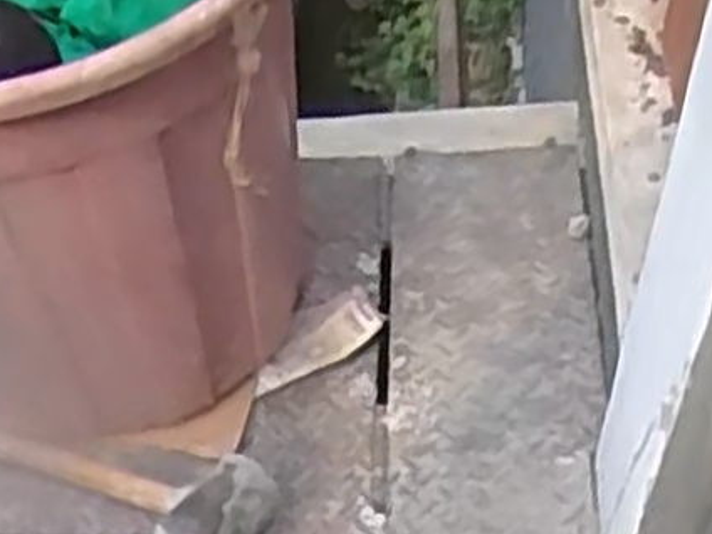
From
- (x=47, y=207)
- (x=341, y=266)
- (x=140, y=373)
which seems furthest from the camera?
(x=341, y=266)

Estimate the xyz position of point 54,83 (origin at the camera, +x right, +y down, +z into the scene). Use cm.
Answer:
(-20.0, -12.2, 84.0)

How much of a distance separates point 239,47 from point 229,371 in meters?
0.33

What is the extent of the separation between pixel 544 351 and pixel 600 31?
0.32m

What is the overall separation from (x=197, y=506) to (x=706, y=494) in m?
0.39

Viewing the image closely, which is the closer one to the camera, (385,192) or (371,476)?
(371,476)

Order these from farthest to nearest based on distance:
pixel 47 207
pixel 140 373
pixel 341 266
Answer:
pixel 341 266 > pixel 140 373 > pixel 47 207

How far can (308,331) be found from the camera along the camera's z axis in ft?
3.93

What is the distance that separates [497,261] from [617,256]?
249 mm

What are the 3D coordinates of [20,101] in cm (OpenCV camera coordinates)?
(-22.1, -11.0, 83.4)

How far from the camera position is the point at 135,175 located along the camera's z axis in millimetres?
930

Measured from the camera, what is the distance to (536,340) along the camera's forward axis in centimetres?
121.8

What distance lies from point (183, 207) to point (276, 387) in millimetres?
291

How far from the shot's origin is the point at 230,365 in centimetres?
109.3

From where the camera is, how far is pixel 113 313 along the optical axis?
104.3 centimetres

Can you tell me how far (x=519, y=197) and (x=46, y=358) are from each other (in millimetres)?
492

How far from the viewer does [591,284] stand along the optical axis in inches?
49.65

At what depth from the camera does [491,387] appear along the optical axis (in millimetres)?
1193

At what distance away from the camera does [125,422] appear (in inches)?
46.54

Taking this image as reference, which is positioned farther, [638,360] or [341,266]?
[341,266]

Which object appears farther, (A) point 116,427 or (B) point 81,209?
(A) point 116,427

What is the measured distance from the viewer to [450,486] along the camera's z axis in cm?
114.0

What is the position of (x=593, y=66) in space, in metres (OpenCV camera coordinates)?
(0.229, -0.196, 1.296)
